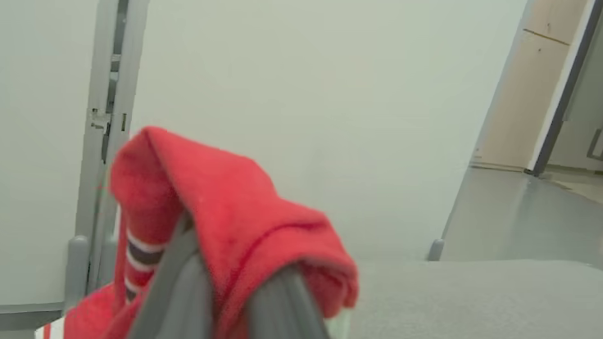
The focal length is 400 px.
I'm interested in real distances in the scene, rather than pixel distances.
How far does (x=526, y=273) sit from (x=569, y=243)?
1918 millimetres

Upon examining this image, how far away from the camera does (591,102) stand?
392.8 centimetres

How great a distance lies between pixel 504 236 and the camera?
7.574ft

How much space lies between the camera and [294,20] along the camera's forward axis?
0.806 metres

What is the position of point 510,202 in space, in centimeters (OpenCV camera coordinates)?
(133.2, 20.7, 292.6)

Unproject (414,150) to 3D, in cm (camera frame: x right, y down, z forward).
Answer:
(28.2, -5.1, 109.8)

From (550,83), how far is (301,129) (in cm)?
351.4

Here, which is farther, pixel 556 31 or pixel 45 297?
pixel 556 31

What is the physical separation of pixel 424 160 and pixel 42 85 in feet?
3.031

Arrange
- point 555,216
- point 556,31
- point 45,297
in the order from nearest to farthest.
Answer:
point 45,297 < point 555,216 < point 556,31

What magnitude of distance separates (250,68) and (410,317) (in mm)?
516

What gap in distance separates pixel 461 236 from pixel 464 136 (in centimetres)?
109.6

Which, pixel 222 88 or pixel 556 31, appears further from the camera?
pixel 556 31

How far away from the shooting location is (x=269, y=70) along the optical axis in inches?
32.31

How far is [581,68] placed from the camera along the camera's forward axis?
12.099 ft

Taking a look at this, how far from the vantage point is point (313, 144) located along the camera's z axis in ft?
3.084

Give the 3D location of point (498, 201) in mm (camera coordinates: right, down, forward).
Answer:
(1245, 195, 2895)

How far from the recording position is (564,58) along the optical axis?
3.678 m

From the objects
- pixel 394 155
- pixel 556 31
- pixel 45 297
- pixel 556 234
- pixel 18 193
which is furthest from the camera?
pixel 556 31

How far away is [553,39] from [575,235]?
1.754 metres

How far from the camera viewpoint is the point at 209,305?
0.071 m

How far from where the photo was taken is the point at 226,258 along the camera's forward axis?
3.03 inches

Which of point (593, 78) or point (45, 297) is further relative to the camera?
point (593, 78)
